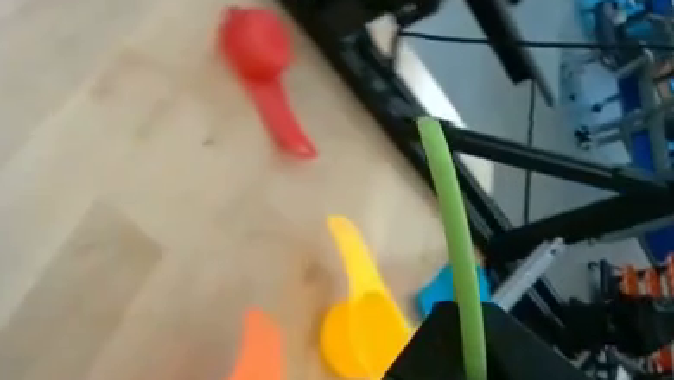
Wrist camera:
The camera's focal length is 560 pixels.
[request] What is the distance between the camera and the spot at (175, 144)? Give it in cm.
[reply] 40.1 centimeters
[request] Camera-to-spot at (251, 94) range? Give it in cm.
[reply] 47.6 centimeters
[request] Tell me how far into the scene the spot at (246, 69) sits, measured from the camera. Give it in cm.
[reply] 47.0 centimeters
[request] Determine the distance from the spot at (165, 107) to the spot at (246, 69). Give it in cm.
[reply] 8.8 centimeters
